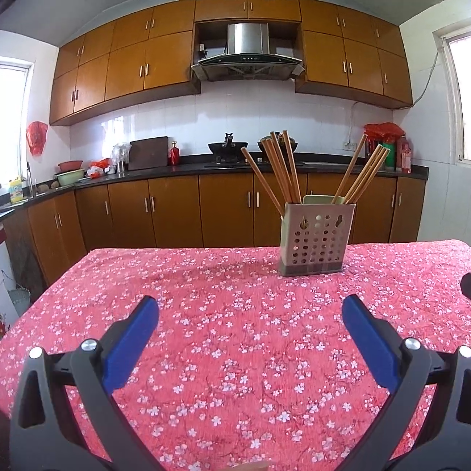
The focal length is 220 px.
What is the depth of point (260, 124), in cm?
188.2
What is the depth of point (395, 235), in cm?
168.1
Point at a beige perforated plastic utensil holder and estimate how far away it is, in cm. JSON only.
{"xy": [316, 233], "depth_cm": 39.5}
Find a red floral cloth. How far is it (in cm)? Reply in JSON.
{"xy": [251, 367], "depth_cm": 22.6}
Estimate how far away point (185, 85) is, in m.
1.455
